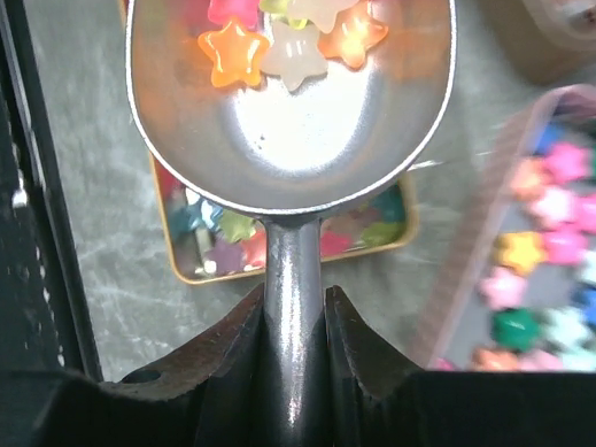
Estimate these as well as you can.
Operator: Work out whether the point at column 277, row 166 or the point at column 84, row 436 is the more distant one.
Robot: That's the point at column 277, row 166.
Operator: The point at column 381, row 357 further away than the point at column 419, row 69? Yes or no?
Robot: No.
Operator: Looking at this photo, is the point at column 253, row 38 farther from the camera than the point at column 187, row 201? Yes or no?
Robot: No.
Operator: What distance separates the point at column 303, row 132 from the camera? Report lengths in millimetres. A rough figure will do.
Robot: The depth is 139 mm.
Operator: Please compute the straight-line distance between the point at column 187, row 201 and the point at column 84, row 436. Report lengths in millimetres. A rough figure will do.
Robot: They're about 221 mm apart.
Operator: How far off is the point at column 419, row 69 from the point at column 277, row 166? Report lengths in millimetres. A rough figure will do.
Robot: Looks like 49 mm.
